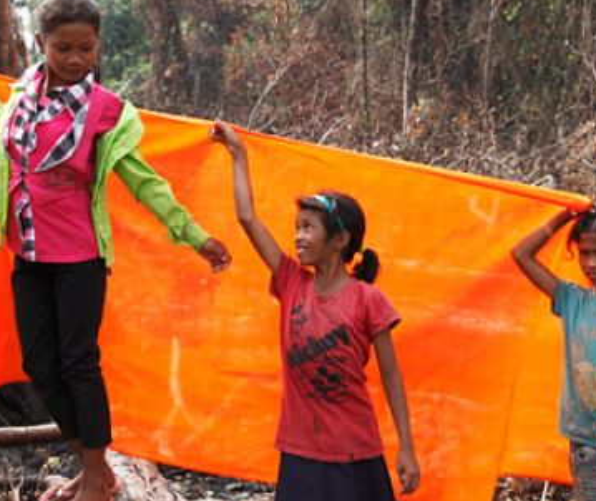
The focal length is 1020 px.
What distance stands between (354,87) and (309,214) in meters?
17.7

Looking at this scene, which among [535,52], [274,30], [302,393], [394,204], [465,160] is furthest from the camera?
[274,30]

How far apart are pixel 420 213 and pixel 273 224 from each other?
553mm

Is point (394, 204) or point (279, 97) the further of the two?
point (279, 97)

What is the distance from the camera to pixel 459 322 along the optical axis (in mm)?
3757

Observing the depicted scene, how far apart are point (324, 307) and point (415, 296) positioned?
66 cm

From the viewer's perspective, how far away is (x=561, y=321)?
3713 mm

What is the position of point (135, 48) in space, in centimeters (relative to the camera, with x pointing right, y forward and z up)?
(-489, 3081, 604)

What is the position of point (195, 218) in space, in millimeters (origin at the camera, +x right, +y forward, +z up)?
(-391, 3879, 122)

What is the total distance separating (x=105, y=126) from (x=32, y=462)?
2.95m

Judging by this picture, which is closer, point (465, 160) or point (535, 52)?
point (465, 160)

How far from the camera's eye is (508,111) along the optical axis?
19.5 meters

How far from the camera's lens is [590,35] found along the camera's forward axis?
18181 mm

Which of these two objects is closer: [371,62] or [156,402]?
[156,402]

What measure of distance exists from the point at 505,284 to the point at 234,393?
1.09 meters

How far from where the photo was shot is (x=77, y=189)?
3.34 meters

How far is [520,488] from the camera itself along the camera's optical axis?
207 inches

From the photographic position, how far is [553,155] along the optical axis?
44.4 ft

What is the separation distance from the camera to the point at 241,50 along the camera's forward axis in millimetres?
25190

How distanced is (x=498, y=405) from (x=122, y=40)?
1119 inches

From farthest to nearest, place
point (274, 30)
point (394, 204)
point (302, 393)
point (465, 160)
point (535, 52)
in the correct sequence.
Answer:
point (274, 30)
point (535, 52)
point (465, 160)
point (394, 204)
point (302, 393)

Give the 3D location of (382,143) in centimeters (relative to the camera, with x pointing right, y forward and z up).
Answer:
(135, 1647, 170)

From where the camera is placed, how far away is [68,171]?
3314 mm
